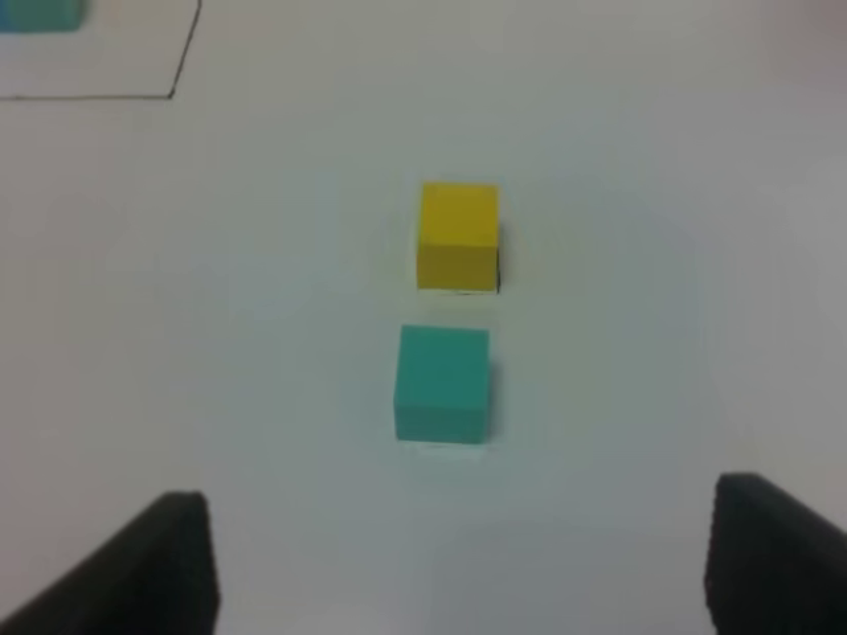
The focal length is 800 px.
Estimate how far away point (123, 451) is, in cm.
37.2
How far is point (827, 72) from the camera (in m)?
0.531
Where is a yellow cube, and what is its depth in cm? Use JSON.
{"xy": [457, 236], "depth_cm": 39.9}
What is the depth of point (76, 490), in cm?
36.1
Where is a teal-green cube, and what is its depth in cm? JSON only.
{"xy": [442, 384], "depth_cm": 35.3}
